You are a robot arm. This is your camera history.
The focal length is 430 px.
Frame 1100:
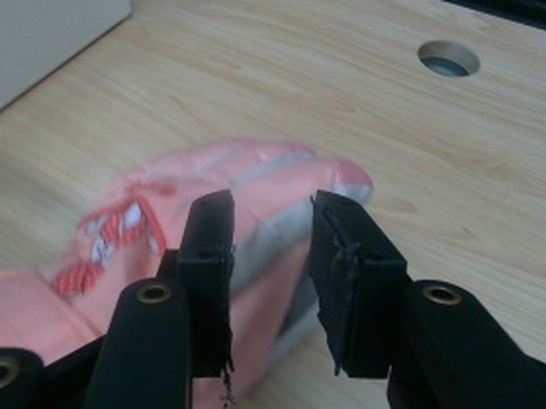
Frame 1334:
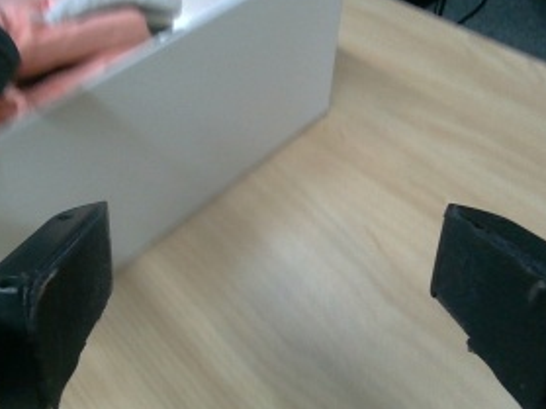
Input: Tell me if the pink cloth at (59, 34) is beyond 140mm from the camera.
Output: Yes
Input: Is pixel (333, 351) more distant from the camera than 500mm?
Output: No
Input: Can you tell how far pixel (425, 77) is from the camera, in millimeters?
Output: 400
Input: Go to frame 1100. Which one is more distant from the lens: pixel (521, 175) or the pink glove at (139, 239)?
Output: pixel (521, 175)
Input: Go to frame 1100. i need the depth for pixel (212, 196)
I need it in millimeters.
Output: 105
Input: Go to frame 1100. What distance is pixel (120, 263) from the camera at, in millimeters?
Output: 130
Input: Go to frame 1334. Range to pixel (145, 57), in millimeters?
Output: 200
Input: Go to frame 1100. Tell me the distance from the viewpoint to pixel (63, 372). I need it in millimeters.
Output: 61
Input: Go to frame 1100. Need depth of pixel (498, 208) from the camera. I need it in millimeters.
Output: 281
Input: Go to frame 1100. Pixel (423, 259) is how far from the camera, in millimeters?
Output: 255
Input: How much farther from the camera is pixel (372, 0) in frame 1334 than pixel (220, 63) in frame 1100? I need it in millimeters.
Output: 129
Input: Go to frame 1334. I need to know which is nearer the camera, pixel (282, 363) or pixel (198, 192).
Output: pixel (282, 363)
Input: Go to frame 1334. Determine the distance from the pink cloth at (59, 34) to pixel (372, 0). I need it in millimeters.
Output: 348
